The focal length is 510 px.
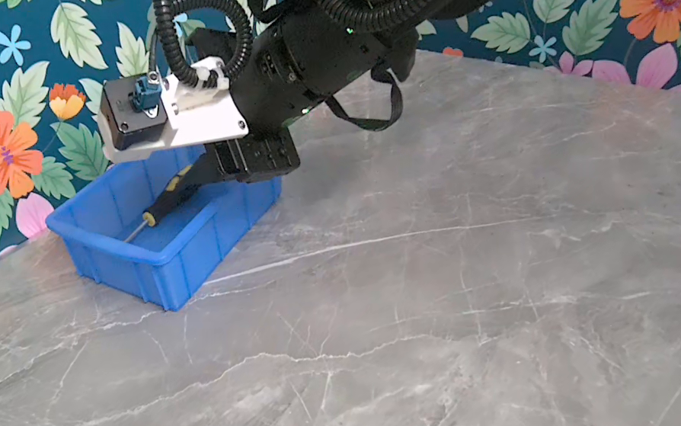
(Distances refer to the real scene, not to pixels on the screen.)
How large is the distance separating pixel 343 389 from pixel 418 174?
276 millimetres

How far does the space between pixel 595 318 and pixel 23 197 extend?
537 mm

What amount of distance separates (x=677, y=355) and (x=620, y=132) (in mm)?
300

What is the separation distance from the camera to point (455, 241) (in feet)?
1.538

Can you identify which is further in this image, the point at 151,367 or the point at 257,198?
the point at 257,198

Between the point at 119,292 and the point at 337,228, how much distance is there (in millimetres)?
210

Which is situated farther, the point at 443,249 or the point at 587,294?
the point at 443,249

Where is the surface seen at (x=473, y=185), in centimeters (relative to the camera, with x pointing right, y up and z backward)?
(12.4, 2.2, -54.1)

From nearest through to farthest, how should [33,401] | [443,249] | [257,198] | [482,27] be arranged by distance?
[33,401] < [443,249] < [257,198] < [482,27]

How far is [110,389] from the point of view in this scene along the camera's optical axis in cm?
34.2

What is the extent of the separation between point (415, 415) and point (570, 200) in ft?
0.905

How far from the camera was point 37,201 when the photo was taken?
51.7 centimetres

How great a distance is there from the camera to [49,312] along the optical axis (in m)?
0.406

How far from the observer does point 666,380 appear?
349 millimetres

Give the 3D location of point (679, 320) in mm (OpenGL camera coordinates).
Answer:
(225, -72, -390)

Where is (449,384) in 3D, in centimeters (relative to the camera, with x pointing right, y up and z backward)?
(6.9, -10.8, -34.8)

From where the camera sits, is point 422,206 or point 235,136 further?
point 422,206

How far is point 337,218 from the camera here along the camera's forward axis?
1.654 ft

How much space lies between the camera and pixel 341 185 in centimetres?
55.4

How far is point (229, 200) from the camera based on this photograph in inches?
17.10

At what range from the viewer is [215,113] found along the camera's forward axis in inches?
13.64

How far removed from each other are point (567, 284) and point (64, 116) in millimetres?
500

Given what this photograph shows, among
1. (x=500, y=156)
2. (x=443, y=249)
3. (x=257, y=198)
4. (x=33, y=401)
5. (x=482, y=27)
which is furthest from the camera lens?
(x=482, y=27)
